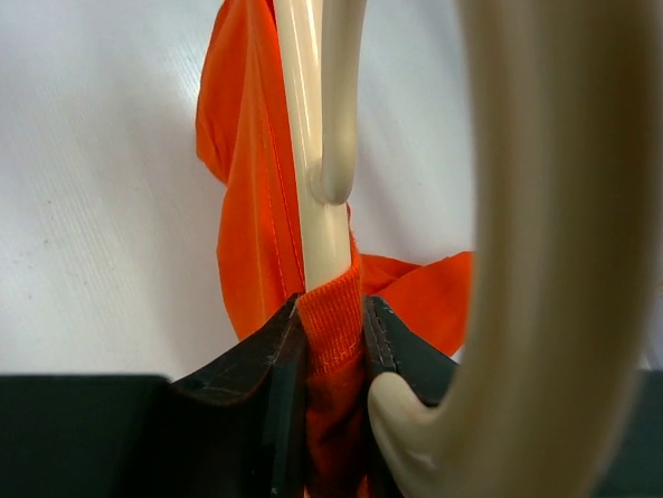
(1) Estimate the camera's range to the spot at <311, 122>. A rough figure will do.
Solution: 12cm
(2) How far is the spot at <199, 45> located from the spot at <126, 276>? A rough figure will do.
Solution: 25cm
(3) depth of the spot at <199, 45>
A rough figure will do.
Solution: 46cm
